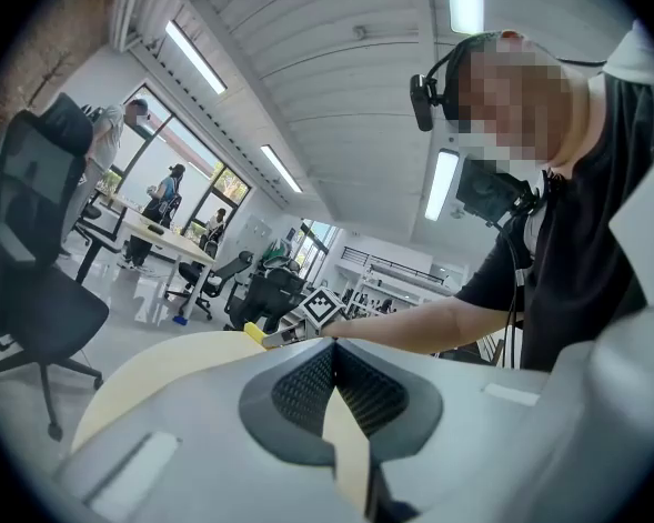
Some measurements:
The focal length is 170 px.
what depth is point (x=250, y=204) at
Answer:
Approximately 396 centimetres.
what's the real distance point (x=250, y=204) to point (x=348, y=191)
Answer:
Approximately 254 centimetres.
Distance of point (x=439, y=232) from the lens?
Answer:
Approximately 286 centimetres.
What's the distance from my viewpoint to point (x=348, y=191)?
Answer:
Approximately 305 centimetres.
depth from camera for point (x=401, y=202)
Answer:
Approximately 261 centimetres.
